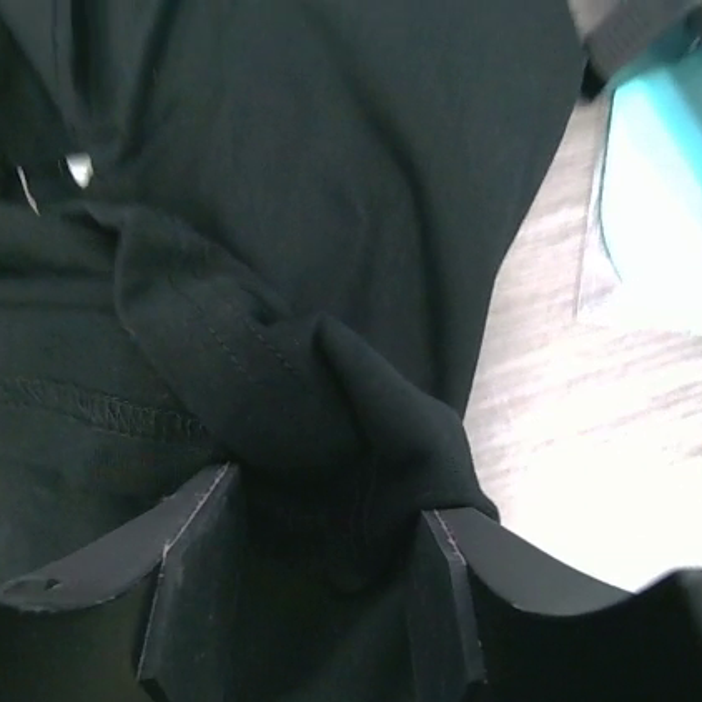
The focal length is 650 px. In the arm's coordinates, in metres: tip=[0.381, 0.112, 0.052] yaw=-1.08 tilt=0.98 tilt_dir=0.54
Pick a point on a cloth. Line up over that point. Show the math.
Cloth: pixel (30, 348)
Where the gripper would land: (320, 476)
Error right in the picture ≈ -0.077 m
Error up in the picture ≈ 0.033 m
Picture right, in the arm's axes = (cos(yaw), sin(yaw)) = (cos(-1.08), sin(-1.08)) = (0.471, -0.882)
Picture up, in the arm's axes = (-sin(yaw), cos(yaw)) = (0.882, 0.471)
Move = error right × picture right + error up × picture up = -0.077 × (0.471, -0.882) + 0.033 × (0.882, 0.471) = (-0.007, 0.083) m
New position = tip + move = (0.381, 0.112) + (-0.007, 0.083) = (0.374, 0.195) m
Length of the move = √((-0.007)² + 0.083²) = 0.083 m
Lined up before the move (within 0.02 m)? 0.083 ≥ 0.02, so no
